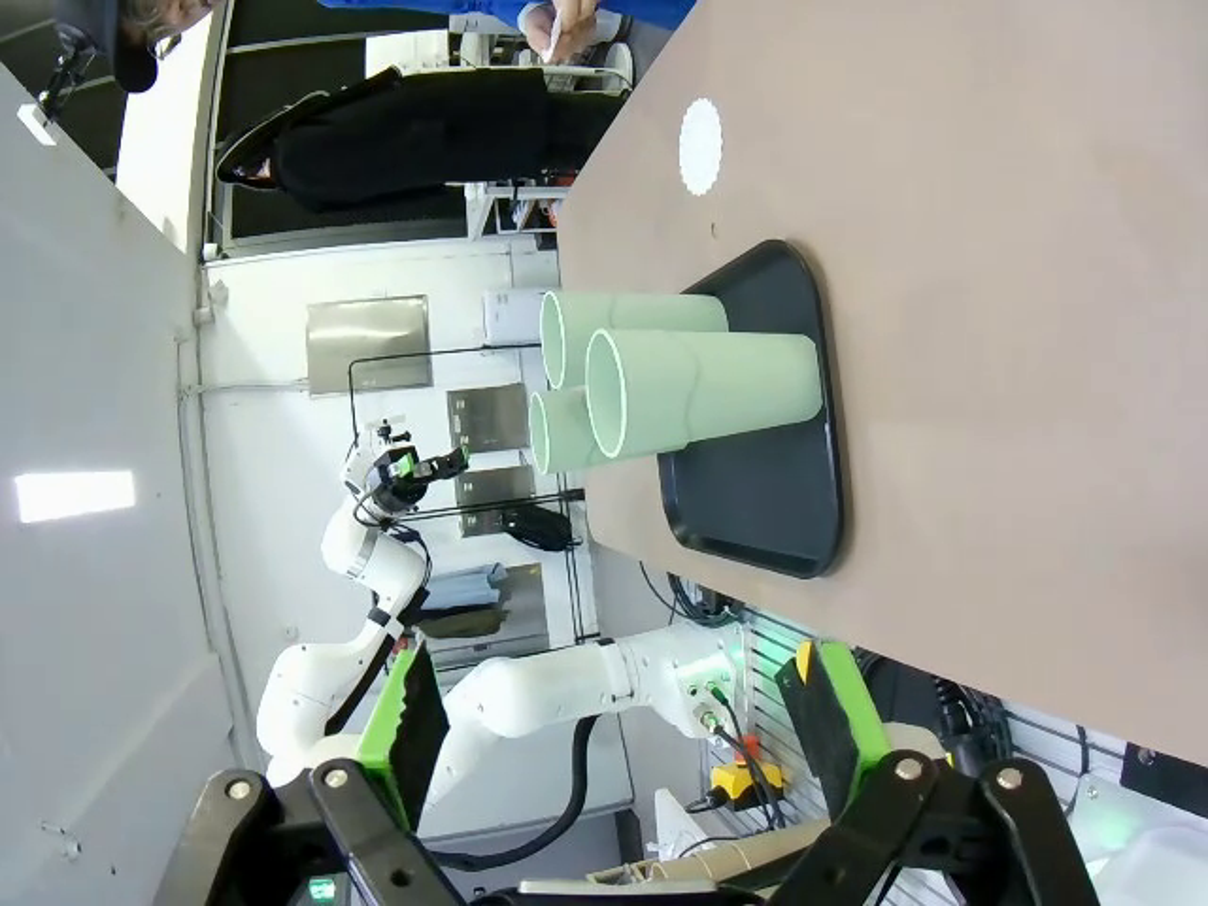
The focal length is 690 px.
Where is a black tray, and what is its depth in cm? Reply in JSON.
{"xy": [752, 499], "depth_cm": 60.9}
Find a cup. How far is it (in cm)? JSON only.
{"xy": [665, 387], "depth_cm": 42.8}
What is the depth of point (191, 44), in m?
3.268
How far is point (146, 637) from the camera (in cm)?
266.4
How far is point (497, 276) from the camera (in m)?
4.413
